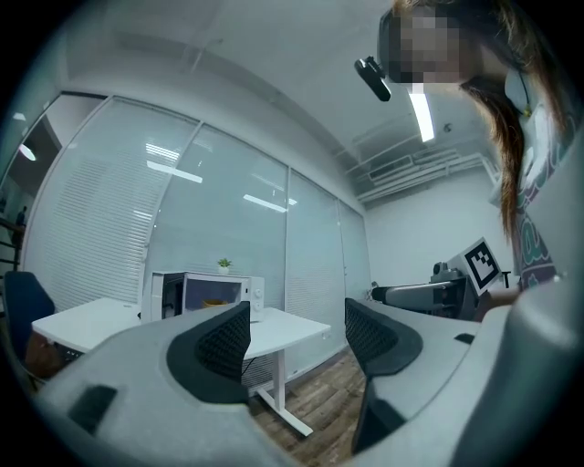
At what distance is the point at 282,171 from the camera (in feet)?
5.066

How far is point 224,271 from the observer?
2.223 ft

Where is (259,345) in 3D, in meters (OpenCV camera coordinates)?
(-0.133, 0.409, 0.418)

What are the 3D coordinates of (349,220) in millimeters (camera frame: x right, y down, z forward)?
(1011, -257, 2473)

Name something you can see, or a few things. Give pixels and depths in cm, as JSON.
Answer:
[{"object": "small plant", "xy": [224, 264], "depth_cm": 68.8}, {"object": "microwave", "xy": [205, 294], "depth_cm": 76.4}]

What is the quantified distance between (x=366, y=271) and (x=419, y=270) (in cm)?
103.5

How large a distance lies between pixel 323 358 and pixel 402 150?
12.731 ft

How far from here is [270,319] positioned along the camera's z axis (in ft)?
2.429

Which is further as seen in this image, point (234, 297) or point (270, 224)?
point (270, 224)

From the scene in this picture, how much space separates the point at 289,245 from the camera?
1.365 meters

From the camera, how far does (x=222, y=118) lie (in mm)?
1099

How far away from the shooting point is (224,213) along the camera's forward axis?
3.299ft

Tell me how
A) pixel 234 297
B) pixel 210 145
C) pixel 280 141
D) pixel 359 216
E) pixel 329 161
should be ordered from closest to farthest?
pixel 234 297
pixel 210 145
pixel 280 141
pixel 329 161
pixel 359 216

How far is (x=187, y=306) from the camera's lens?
25.89 inches

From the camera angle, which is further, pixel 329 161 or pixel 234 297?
pixel 329 161

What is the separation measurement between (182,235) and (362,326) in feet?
3.484

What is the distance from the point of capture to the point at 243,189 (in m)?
1.156

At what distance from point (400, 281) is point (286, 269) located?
7.827 ft
